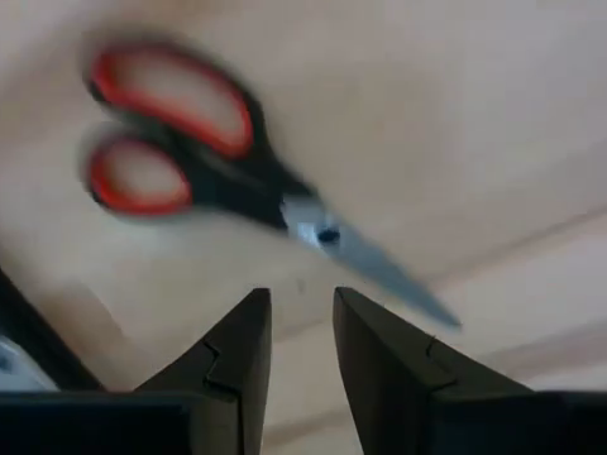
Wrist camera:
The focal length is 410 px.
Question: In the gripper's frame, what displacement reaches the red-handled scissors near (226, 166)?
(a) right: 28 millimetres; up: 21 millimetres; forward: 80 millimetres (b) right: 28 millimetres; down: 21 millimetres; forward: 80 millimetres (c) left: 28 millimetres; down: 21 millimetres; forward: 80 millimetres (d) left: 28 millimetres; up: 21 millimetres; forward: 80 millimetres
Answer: (d)

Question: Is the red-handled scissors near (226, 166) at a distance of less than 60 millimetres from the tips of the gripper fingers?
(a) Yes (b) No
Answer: (b)

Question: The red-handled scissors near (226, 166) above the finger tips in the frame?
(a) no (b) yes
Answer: (b)

